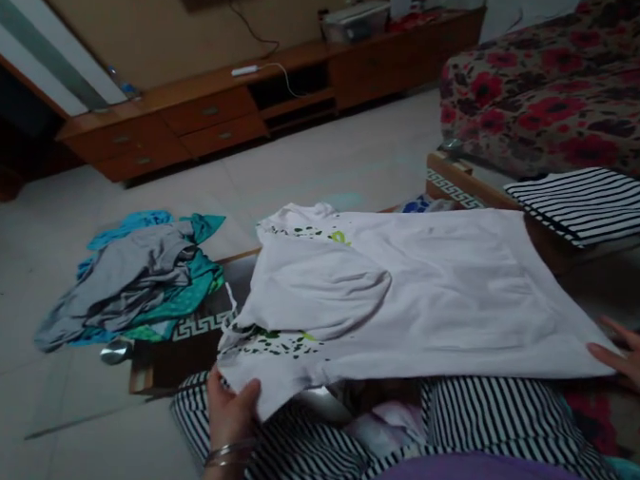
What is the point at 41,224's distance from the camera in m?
1.80

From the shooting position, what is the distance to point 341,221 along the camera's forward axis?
0.67 metres

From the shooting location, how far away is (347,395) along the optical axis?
29.55 inches

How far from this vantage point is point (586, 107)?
0.81 m

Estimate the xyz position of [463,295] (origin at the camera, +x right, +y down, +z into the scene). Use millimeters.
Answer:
(229, 118, 492)

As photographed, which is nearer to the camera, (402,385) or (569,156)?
(402,385)

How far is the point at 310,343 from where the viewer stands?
0.49m

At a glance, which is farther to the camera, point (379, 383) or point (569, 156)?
point (569, 156)

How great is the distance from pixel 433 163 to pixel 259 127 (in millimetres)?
1262

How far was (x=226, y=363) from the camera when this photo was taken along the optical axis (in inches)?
18.73

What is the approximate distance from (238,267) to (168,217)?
1.097 ft

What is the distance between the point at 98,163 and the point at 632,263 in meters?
2.52

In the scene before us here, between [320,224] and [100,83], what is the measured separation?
1854 mm

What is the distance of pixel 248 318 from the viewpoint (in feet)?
1.66

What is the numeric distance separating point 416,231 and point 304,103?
5.143 feet

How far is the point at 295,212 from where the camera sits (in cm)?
71.0

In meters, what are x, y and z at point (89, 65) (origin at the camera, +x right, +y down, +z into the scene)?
(-1.213, -1.218, 1.450)

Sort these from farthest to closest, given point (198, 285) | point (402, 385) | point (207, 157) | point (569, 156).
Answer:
point (207, 157), point (569, 156), point (402, 385), point (198, 285)

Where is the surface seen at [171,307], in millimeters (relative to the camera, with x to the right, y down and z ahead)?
(-287, 172, 579)

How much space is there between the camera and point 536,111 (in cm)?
87.0

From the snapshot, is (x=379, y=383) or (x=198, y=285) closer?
(x=198, y=285)

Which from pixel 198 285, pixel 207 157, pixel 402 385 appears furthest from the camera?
pixel 207 157

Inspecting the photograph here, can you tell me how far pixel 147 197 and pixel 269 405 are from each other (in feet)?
6.23
